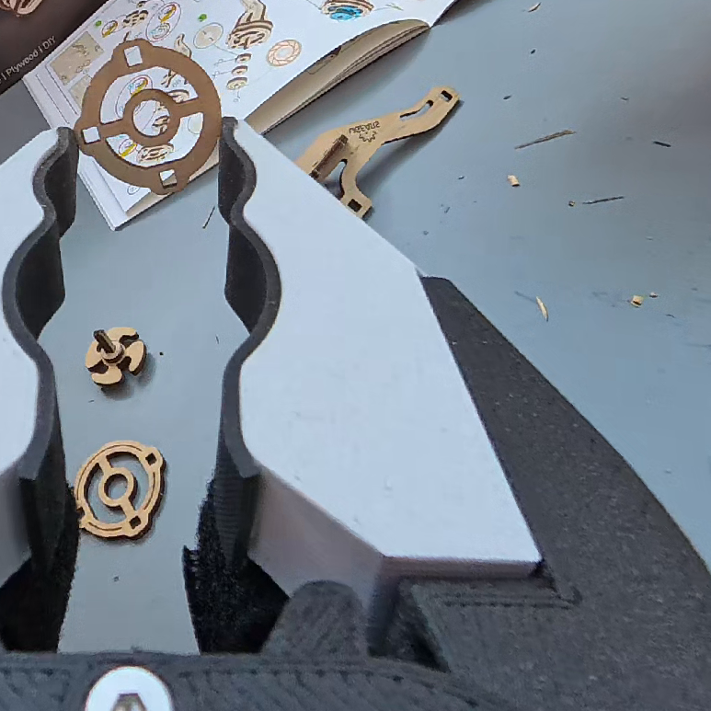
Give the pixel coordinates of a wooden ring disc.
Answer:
(147,118)

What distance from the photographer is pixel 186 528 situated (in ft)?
0.713

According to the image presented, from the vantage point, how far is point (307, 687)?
0.191 ft

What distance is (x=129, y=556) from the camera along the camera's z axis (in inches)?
8.49

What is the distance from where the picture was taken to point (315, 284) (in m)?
0.096

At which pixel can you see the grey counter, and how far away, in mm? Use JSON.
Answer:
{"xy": [703, 320], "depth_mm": 226}

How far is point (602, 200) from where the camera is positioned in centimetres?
24.8

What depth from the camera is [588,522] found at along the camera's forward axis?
0.078 metres
